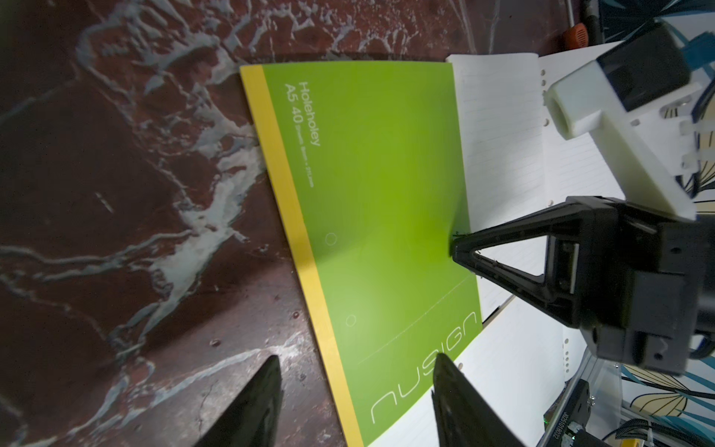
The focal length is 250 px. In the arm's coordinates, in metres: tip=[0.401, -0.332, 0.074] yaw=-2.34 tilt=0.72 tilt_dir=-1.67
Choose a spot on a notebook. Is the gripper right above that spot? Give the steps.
Notebook: pixel (410, 152)
Where the gripper would land: (303, 317)
Error right in the image ≈ 0.076 m
Error up in the image ≈ 0.091 m
Image right, in the arm's axes = (cos(yaw), sin(yaw)) = (cos(-2.34), sin(-2.34)) = (-0.696, -0.718)
Image up, in the arm's axes = (-sin(yaw), cos(yaw)) = (0.718, -0.696)
Move = error right × image right + error up × image up = 0.076 × (-0.696, -0.718) + 0.091 × (0.718, -0.696) = (0.012, -0.118) m
New position = tip + move = (0.401, -0.332) + (0.012, -0.118) = (0.413, -0.450) m
Length of the move = √(0.012² + (-0.118)²) = 0.119 m
Lined up (within 0.02 m)? 0.119 ≥ 0.02, so no
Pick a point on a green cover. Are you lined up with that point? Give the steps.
Green cover: pixel (373, 154)
Where the gripper would land: (303, 317)
Error right in the image ≈ 0.045 m
Error up in the image ≈ 0.086 m
Image right, in the arm's axes = (cos(yaw), sin(yaw)) = (cos(-2.34), sin(-2.34)) = (-0.696, -0.718)
Image up, in the arm's axes = (-sin(yaw), cos(yaw)) = (0.718, -0.696)
Move = error right × image right + error up × image up = 0.045 × (-0.696, -0.718) + 0.086 × (0.718, -0.696) = (0.030, -0.092) m
New position = tip + move = (0.401, -0.332) + (0.030, -0.092) = (0.431, -0.424) m
Length of the move = √(0.030² + (-0.092)²) = 0.097 m
Lined up (within 0.02 m)? 0.097 ≥ 0.02, so no
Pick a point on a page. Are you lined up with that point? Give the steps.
Page: pixel (497, 87)
Where the gripper would land: (303, 317)
Error right in the image ≈ 0.180 m
Error up in the image ≈ 0.156 m
Image right, in the arm's axes = (cos(yaw), sin(yaw)) = (cos(-2.34), sin(-2.34)) = (-0.696, -0.718)
Image up, in the arm's axes = (-sin(yaw), cos(yaw)) = (0.718, -0.696)
Move = error right × image right + error up × image up = 0.180 × (-0.696, -0.718) + 0.156 × (0.718, -0.696) = (-0.013, -0.238) m
New position = tip + move = (0.401, -0.332) + (-0.013, -0.238) = (0.388, -0.570) m
Length of the move = √((-0.013)² + (-0.238)²) = 0.238 m
Lined up (within 0.02 m)? 0.238 ≥ 0.02, so no
